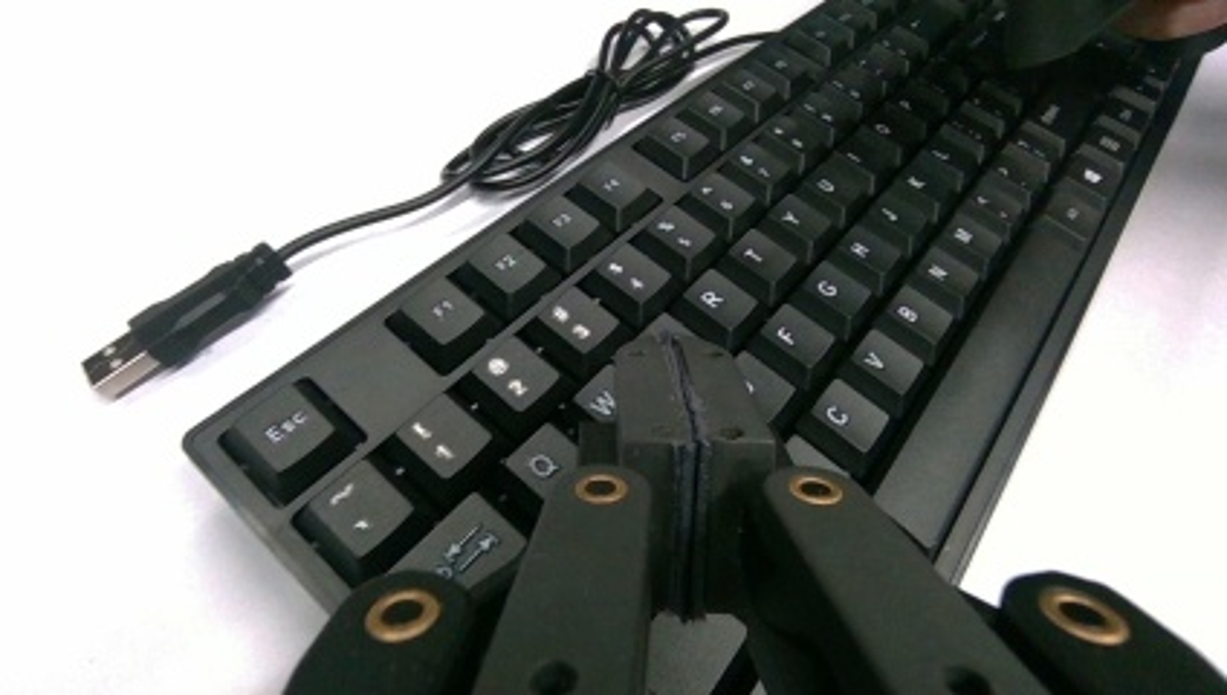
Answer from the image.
Q: Which is nearer in depth, the black keyboard at (855, 215) or the usb plug at (180, 325)?
A: the usb plug
